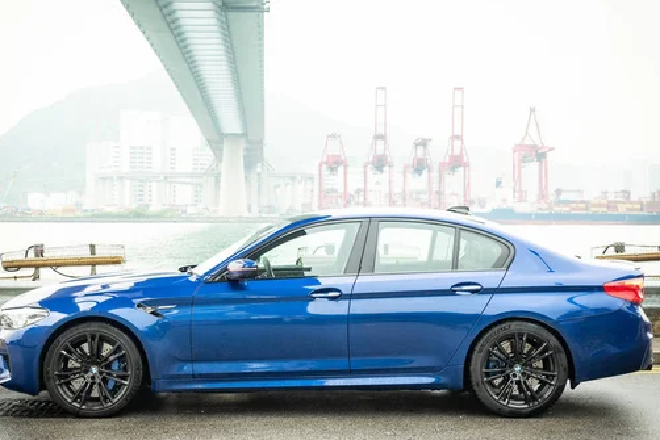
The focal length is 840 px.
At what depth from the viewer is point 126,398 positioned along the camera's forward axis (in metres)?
5.47

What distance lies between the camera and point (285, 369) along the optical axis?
17.8ft

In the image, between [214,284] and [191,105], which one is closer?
[214,284]

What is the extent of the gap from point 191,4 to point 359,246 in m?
29.6

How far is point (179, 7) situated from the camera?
33.6m

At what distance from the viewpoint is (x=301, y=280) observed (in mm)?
5485

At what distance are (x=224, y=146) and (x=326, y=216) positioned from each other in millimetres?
67559

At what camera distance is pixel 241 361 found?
544cm

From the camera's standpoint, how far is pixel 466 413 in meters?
5.78

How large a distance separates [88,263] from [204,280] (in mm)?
11564

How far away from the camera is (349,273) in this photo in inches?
218

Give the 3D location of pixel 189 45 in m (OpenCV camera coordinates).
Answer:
(-6.62, -8.27, 39.43)

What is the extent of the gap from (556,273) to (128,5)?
29812mm

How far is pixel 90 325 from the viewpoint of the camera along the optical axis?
5468 millimetres

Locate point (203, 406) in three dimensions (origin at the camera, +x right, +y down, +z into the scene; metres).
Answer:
(-0.90, 1.33, 5.96)

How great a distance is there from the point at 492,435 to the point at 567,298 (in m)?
1.07

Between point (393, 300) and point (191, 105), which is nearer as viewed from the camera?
point (393, 300)

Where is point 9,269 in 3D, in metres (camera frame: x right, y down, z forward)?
(-6.10, 0.95, 15.85)

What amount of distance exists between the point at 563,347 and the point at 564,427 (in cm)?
53

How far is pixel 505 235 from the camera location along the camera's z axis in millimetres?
5791
